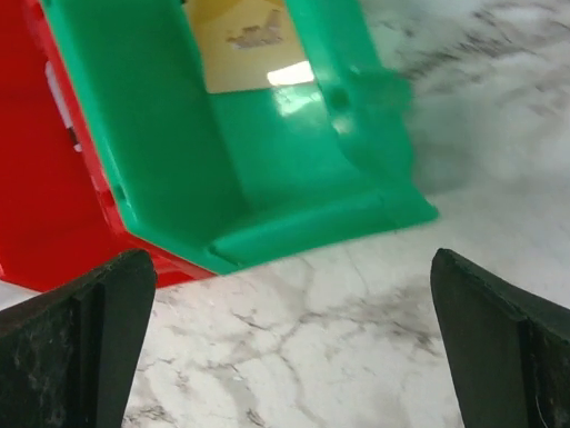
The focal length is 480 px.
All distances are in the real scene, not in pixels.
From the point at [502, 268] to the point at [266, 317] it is 14 centimeters.
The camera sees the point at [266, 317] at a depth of 30 centimeters.
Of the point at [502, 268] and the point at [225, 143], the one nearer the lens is the point at [502, 268].
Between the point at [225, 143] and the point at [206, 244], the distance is 6 centimeters.
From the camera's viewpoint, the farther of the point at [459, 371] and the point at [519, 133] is the point at [519, 133].
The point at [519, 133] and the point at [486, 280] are 12 centimeters apart.
